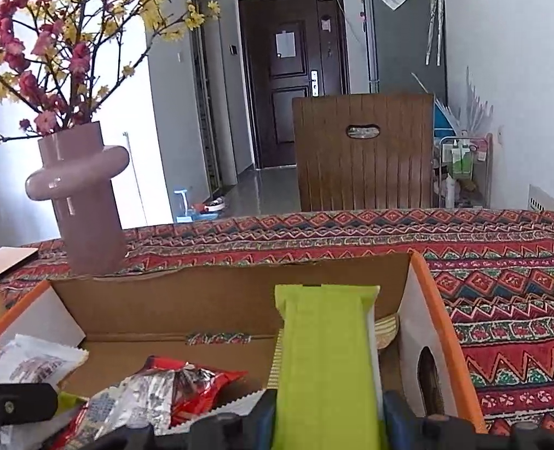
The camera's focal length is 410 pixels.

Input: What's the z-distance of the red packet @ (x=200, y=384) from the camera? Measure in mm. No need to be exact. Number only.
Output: 239
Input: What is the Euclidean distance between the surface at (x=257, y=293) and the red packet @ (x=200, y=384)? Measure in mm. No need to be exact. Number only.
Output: 90
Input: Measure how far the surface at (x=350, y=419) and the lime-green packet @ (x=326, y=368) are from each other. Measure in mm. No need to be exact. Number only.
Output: 22
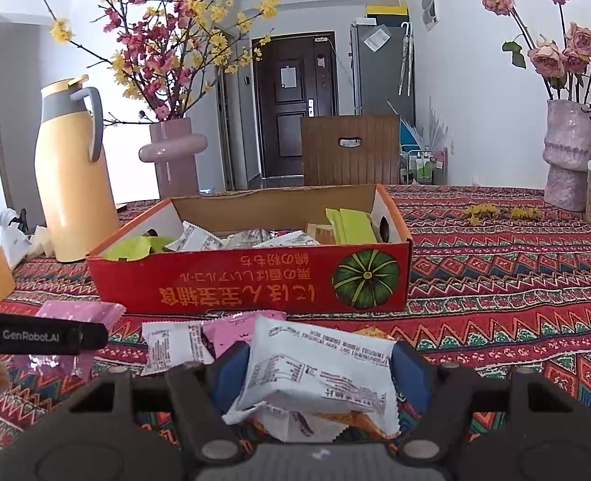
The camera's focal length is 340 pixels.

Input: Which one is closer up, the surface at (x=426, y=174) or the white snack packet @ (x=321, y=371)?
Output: white snack packet @ (x=321, y=371)
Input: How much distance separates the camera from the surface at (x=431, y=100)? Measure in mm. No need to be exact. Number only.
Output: 2286
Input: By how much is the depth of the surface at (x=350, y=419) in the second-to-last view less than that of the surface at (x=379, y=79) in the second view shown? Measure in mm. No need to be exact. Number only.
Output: 2752
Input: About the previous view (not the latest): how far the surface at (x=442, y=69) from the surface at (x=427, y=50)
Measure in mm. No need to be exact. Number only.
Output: 177
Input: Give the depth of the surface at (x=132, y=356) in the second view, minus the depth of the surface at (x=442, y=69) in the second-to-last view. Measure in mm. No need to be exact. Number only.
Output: -2373
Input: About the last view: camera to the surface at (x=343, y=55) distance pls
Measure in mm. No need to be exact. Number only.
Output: 4088
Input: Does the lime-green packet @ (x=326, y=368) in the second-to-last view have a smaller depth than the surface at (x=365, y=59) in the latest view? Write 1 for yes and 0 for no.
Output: 1
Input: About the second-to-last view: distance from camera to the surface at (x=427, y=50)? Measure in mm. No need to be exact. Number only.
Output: 2625
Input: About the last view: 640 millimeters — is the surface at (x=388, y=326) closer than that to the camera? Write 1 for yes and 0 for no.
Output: 1
